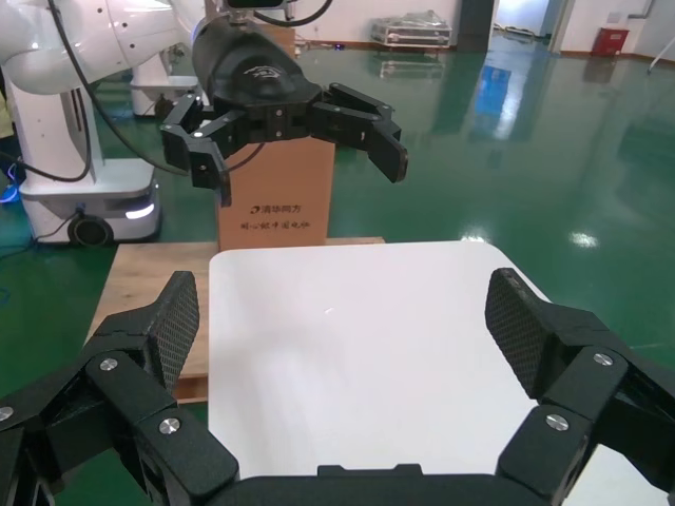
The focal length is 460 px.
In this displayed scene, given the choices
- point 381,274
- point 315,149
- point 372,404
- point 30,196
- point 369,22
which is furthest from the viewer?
point 369,22

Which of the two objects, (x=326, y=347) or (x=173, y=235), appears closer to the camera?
(x=326, y=347)

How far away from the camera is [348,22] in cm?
788.0

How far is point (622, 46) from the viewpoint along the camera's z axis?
8237 millimetres

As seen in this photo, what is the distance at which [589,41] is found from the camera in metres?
8.223

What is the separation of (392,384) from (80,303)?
5.868 feet

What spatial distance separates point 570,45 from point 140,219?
8.528 metres

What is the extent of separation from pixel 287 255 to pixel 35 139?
1.989 m

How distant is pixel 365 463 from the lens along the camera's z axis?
53.3cm

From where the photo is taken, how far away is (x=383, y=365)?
67.2 cm

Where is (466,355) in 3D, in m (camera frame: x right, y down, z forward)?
(0.194, 0.155, 0.699)

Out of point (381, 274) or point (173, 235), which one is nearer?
point (381, 274)

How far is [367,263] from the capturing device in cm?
89.6

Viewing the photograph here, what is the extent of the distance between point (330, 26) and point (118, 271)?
23.710 ft

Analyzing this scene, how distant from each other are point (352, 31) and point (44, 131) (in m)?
6.840

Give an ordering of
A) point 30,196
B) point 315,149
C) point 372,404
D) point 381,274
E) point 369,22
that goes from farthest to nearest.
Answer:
1. point 369,22
2. point 30,196
3. point 315,149
4. point 381,274
5. point 372,404

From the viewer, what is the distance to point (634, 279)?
2.398 meters

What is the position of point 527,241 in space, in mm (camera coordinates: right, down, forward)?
(1094, -63, 2697)

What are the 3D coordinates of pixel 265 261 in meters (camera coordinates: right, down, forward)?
(-0.139, 0.017, 0.875)

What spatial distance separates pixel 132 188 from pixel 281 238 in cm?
99.9

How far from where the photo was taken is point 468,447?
0.562 metres

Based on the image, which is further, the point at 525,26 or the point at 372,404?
the point at 525,26

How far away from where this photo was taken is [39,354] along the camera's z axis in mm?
1681
